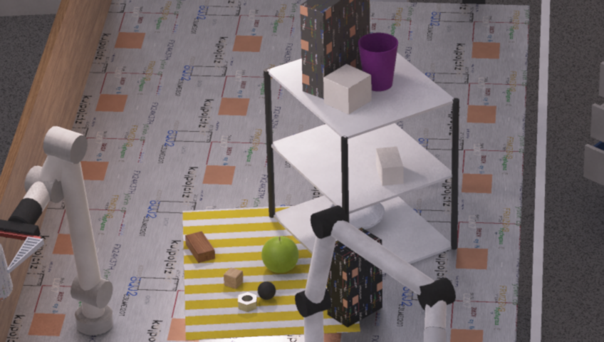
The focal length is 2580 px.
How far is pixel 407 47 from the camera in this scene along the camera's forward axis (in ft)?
20.97

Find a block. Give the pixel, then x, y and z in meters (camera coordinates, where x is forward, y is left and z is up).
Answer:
[200, 246], at (5.649, 0.222, -0.166)

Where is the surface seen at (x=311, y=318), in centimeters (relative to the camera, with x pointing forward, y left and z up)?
(522.9, -2.0, -30.0)

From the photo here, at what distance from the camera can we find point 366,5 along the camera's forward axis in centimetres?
548.5

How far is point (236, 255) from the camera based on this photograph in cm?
566.2

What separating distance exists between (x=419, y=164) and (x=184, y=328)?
628 millimetres

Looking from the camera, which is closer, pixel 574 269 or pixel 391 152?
pixel 391 152

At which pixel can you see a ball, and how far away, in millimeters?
[266, 290], 5496 millimeters

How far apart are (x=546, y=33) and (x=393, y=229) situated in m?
0.64

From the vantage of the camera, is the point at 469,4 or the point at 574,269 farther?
the point at 574,269

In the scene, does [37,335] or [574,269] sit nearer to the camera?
[37,335]

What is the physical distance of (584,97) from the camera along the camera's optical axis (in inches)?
312.73

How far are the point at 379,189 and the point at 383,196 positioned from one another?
1.13 inches

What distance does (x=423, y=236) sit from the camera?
5694mm

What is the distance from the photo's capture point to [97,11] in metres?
6.42

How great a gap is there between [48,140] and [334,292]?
2.322 ft

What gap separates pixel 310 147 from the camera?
5.66 metres

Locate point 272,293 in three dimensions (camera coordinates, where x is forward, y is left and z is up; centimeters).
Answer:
(550.2, 6.3, -26.1)

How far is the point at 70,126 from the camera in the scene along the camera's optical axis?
609.8cm
